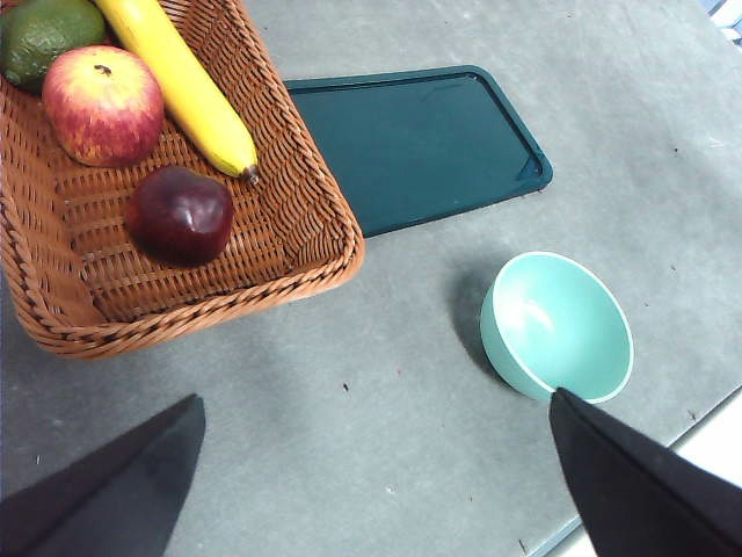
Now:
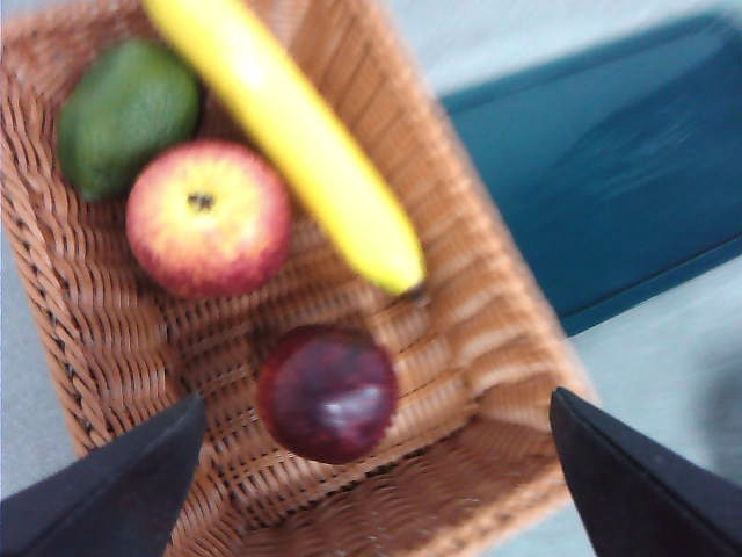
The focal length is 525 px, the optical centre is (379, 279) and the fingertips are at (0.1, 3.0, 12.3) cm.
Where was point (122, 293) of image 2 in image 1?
[26, 146]
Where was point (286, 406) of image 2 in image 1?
[151, 201]
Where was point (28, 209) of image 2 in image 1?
out of view
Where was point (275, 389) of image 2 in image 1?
[142, 195]
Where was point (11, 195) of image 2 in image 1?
out of view
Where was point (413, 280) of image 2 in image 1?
[248, 164]
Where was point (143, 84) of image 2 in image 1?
[67, 8]
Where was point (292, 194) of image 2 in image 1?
[166, 101]
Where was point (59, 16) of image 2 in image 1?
out of view
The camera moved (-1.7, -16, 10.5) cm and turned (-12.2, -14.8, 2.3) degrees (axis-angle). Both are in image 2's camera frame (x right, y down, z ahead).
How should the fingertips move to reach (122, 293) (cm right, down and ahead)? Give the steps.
In image 1: (26, 146)
Lens distortion: small
Without the rotation = (26, 146) rotated by (12.2, 14.8, -2.3) degrees = (174, 56)
Parallax in y = 56 - 293 = -237 px
Pixels from centre = 56 - 279 = -223 px
Depth = (focal length * move down - pixels from centre * move ahead) / parallax = (525 * (-16) - (-223) * 10.5) / (-237) = (-8400 - (-2341.5)) / (-237) = -6058.5 / (-237) = 25.6 cm
Right of the camera = (x - centre x) * depth / focal length = (122 - 379) * 25.6 / 525 = -12.5 cm
Down from the camera = (y - centre y) * depth / focal length = (293 - 279) * 25.6 / 525 = 0.7 cm
From the fingertips = (right, down, depth) - fingertips = (-12.5, 0.7, 25.6) - (0.1, 3.0, 12.3) = (-12.6, -2.3, 13.3) cm
Is that point where the fingertips would close? no
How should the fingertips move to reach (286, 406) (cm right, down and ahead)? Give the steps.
In image 1: (151, 201)
Lens distortion: small
Without the rotation = (151, 201) rotated by (12.2, 14.8, -2.3) degrees = (287, 98)
Parallax in y = 98 - 406 = -308 px
Pixels from centre = 98 - 279 = -181 px
Depth = (focal length * move down - pixels from centre * move ahead) / parallax = (525 * (-16) - (-181) * 10.5) / (-308) = (-8400 - (-1900.5)) / (-308) = -6499.5 / (-308) = 21.1 cm
Right of the camera = (x - centre x) * depth / focal length = (286 - 379) * 21.1 / 525 = -3.7 cm
Down from the camera = (y - centre y) * depth / focal length = (406 - 279) * 21.1 / 525 = 5.1 cm
From the fingertips = (right, down, depth) - fingertips = (-3.7, 5.1, 21.1) - (0.1, 3.0, 12.3) = (-3.8, 2.1, 8.8) cm
Is that point where the fingertips would close? no
